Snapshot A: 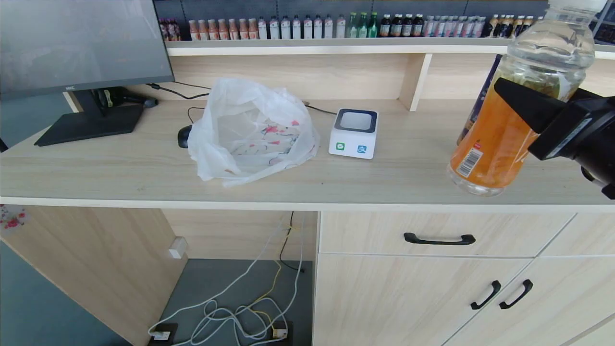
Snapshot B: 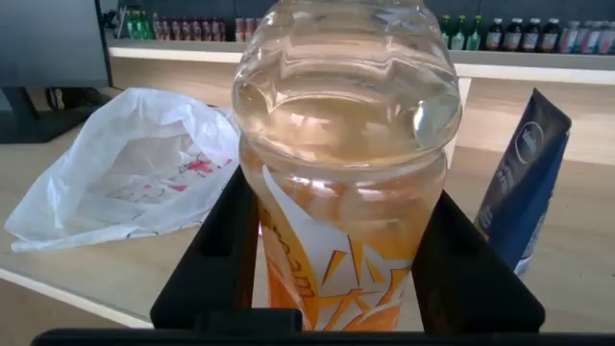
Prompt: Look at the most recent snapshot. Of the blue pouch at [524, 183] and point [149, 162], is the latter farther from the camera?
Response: yep

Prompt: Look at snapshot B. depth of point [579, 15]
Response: 1.429 m

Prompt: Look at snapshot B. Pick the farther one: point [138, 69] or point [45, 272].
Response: point [138, 69]

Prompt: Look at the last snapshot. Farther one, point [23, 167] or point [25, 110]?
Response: point [25, 110]

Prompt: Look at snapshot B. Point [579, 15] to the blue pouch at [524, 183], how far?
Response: 1.766 m

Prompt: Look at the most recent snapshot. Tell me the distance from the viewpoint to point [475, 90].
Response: 0.572 m

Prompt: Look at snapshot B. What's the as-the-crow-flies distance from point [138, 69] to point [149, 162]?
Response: 0.327 m

